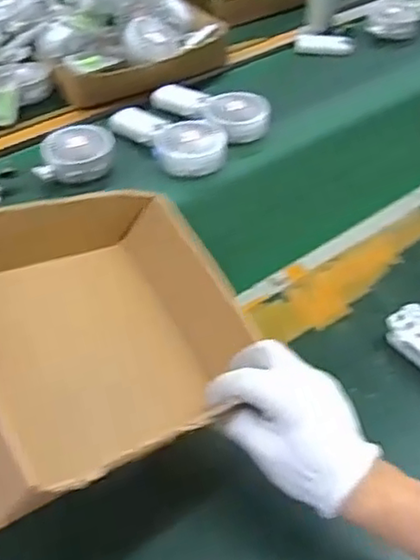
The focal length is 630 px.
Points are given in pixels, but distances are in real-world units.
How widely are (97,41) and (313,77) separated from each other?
39.4 centimetres

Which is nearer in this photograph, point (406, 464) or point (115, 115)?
point (406, 464)

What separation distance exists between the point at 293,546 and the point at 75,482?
21.9 centimetres

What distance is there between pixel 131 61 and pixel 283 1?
35.1cm

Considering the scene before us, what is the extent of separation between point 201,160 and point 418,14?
0.580 meters

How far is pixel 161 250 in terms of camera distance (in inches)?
20.21

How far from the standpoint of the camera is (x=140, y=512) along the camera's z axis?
1.704 ft

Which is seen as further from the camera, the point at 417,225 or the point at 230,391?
the point at 417,225

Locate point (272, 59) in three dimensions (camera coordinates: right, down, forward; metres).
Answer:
(0.110, -0.393, 1.069)

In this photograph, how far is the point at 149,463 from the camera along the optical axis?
21.11 inches

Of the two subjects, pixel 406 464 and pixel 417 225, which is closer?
pixel 406 464

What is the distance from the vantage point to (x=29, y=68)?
91.7 centimetres

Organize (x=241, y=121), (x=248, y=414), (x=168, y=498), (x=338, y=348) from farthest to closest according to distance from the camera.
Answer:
(x=241, y=121) > (x=338, y=348) > (x=168, y=498) > (x=248, y=414)

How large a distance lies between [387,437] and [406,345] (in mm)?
84

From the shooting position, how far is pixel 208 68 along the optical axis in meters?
1.024

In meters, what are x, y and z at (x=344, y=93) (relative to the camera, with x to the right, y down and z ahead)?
(0.248, -0.349, 1.133)

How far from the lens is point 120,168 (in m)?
0.844

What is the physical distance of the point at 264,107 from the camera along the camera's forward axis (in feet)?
2.824

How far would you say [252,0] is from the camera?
3.612 feet

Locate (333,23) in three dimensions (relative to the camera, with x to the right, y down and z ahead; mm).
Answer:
(231, -485, 1132)

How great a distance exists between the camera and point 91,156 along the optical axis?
0.800m

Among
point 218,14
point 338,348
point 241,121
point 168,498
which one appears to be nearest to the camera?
point 168,498

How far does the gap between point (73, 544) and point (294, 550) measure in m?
0.165
